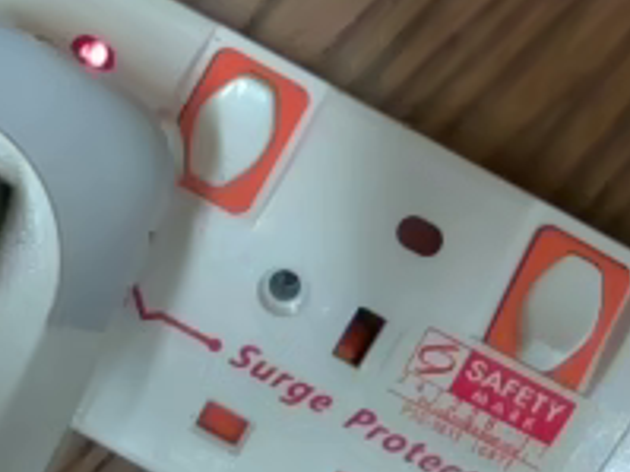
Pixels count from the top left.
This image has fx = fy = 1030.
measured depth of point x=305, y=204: 15.2 cm
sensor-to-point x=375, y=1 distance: 17.3 cm
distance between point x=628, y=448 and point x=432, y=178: 4.9 cm
